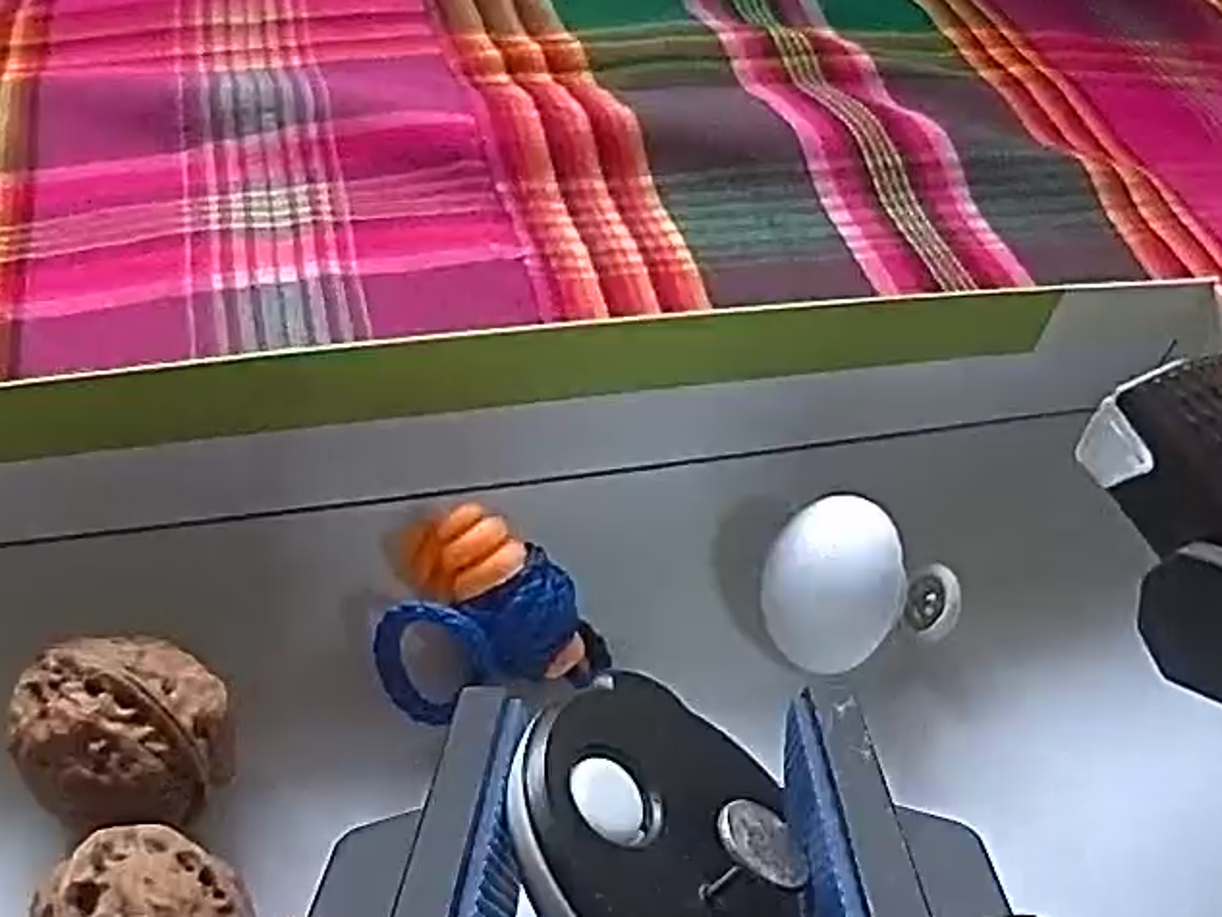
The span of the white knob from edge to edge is 2.4 cm.
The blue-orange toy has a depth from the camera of 15.4 cm.
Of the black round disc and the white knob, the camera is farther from the white knob.
